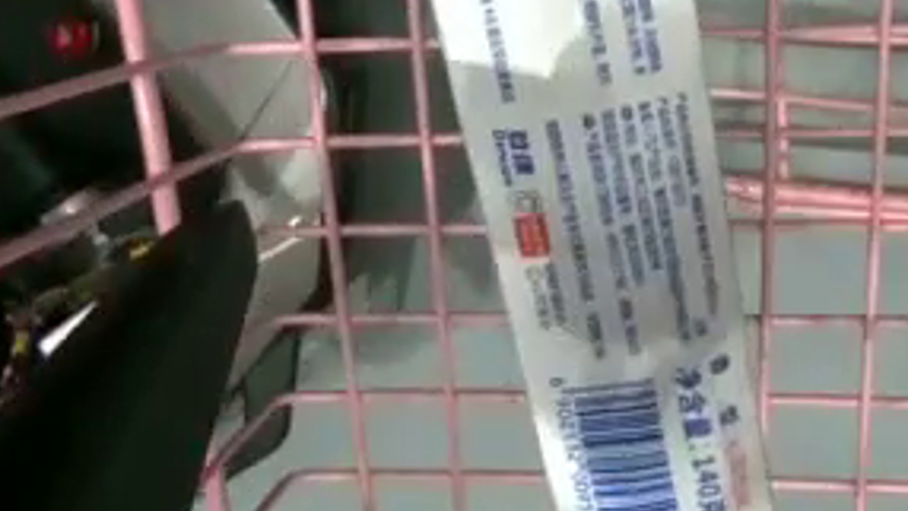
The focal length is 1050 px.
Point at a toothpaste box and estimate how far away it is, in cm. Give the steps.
Location: (592, 119)
Opposite edges: (469, 146), (707, 89)
Apparent size = sqrt((707 - 469)^2 + (146 - 89)^2) = 245 px
Actual size: about 3.9 cm
Distance = focal length * actual size / apparent size = 1050 * 3.9 / 245 = 16.7 cm
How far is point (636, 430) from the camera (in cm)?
18.4
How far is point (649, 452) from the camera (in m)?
0.18
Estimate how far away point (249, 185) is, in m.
0.63
